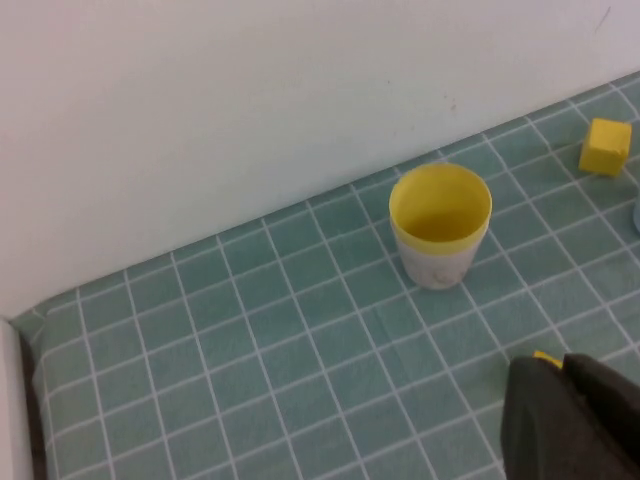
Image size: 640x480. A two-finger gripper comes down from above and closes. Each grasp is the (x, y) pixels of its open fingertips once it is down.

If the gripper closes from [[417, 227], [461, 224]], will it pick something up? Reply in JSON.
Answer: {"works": false, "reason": "misses"}

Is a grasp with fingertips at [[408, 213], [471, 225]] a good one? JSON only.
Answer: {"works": false, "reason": "too_narrow"}

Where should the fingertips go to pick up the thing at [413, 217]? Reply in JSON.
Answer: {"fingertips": [[385, 221], [495, 222]]}

